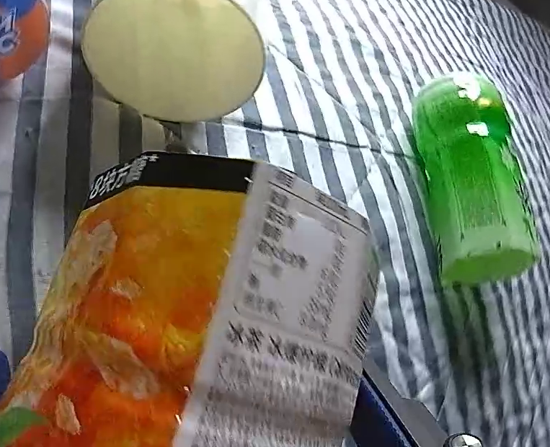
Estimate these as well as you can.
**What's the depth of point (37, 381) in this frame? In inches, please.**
~2.9 inches

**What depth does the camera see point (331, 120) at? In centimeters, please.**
~24.4 centimeters

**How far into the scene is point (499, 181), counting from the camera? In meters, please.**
~0.214 meters

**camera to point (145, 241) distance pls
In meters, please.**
~0.082 meters

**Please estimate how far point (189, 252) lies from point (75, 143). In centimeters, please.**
~10.5 centimeters

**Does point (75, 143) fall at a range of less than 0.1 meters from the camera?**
no

